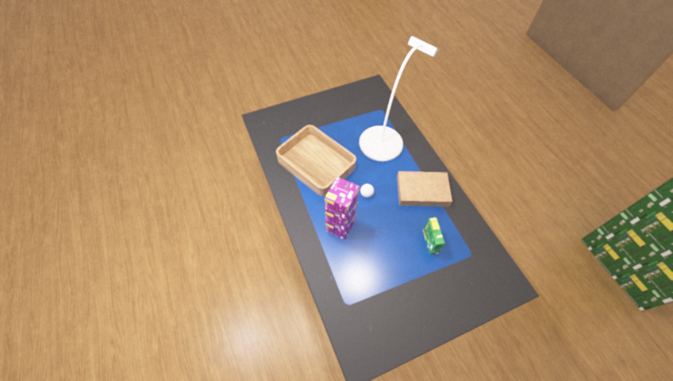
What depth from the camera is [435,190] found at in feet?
3.773

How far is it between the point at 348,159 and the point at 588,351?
134.7cm

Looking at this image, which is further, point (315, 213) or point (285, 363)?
point (285, 363)

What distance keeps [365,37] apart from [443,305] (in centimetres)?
219.6

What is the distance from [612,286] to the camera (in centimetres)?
167.7

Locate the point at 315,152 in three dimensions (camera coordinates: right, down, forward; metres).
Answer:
(-0.075, -0.137, 1.265)

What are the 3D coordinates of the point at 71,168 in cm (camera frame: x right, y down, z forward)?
(-148.4, -12.2, 199.1)

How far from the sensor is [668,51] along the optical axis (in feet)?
6.205

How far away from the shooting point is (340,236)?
108.9 cm

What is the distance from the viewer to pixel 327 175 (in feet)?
3.976

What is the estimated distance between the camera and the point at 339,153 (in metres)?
1.255

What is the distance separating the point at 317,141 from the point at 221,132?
1.075m

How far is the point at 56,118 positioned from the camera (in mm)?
2183

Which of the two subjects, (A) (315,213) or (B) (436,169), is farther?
(B) (436,169)

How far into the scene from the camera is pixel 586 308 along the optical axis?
1.624 metres

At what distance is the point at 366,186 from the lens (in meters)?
1.144

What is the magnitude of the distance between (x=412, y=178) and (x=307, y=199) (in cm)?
35.3

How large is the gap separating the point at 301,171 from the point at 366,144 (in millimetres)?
252

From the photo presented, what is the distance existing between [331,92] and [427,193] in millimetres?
584

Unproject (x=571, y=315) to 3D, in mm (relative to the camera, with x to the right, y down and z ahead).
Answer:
(1061, 565, 1606)

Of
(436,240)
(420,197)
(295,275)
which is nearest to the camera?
(436,240)

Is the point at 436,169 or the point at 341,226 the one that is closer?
the point at 341,226

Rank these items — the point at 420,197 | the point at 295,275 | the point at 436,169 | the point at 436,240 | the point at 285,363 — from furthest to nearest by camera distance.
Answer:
the point at 295,275
the point at 285,363
the point at 436,169
the point at 420,197
the point at 436,240
